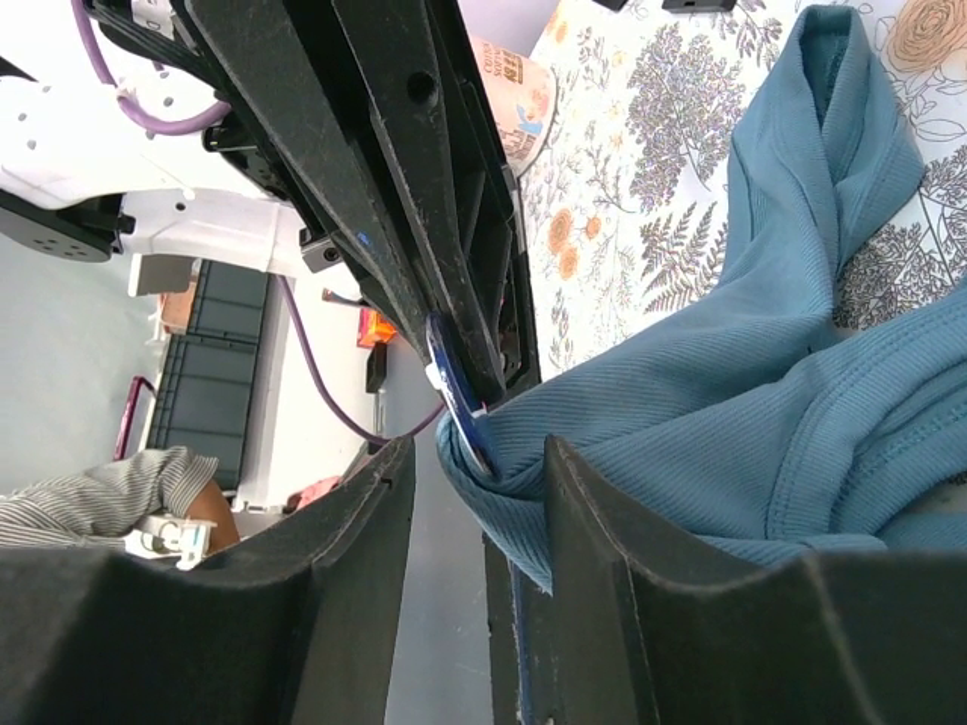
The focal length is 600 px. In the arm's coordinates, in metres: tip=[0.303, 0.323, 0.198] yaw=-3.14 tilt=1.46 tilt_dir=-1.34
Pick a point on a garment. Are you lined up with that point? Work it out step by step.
Garment: at (783, 438)
Spot straight below the gripper: (478, 445)
Gap right in the image ≈ 0.010 m
Gap up in the image ≈ 0.014 m
Image right, in the arm's axes = (cos(yaw), sin(yaw)) = (cos(-3.14), sin(-3.14)) = (-1.000, -0.002)
Image up, in the arm's axes = (-sin(yaw), cos(yaw)) = (0.002, -1.000)
Move = gap right * image right + gap up * image up = 0.010 * (-1.000, -0.002) + 0.014 * (0.002, -1.000) = (-0.010, -0.014) m
Target = tip + move = (0.303, 0.323) + (-0.010, -0.014) = (0.293, 0.309) m
Distance to move = sqrt((-0.010)^2 + (-0.014)^2) = 0.017 m
Lined up (within 0.02 m)? 0.017 < 0.02, so yes
